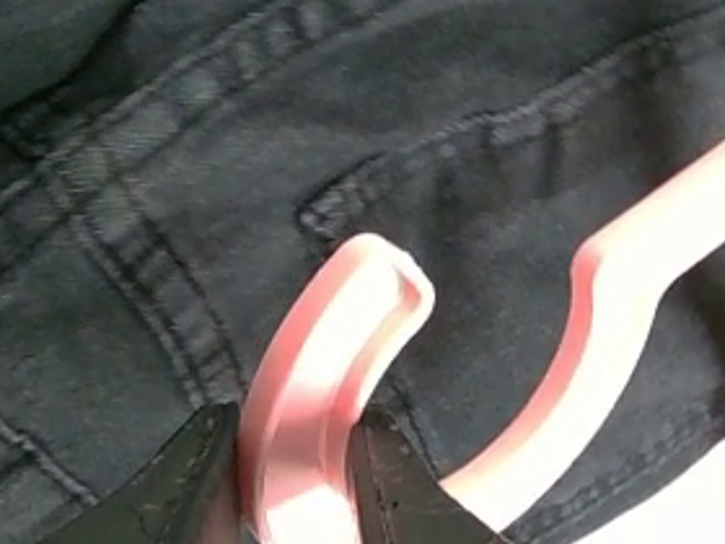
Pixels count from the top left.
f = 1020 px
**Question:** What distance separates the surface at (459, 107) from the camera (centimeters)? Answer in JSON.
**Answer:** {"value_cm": 17.4}

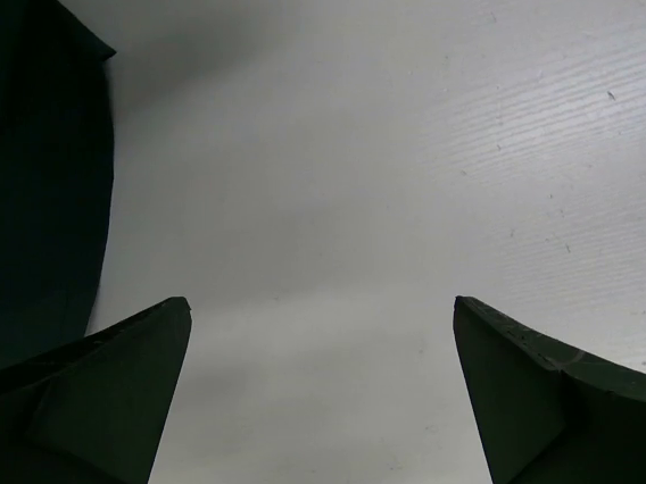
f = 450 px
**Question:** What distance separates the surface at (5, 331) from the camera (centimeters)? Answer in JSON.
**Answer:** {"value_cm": 26.0}

